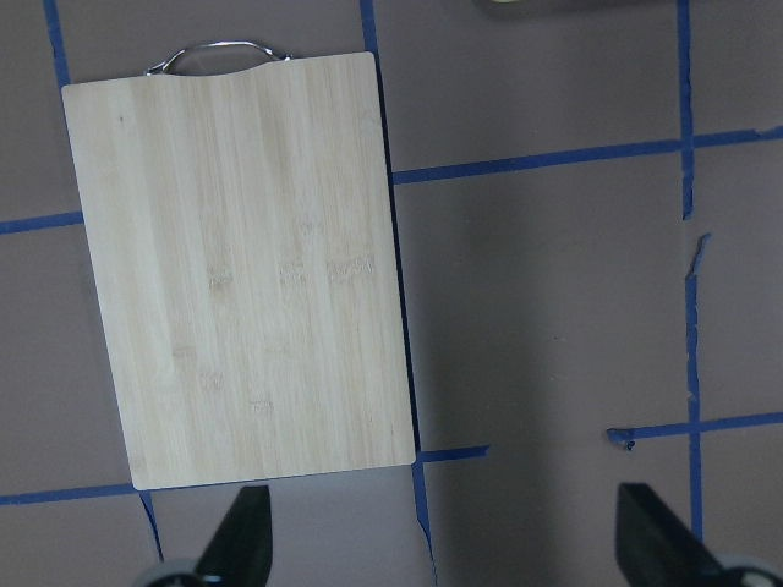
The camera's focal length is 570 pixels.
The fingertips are 314 millimetres off the table.
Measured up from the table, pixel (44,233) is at 0 millimetres.
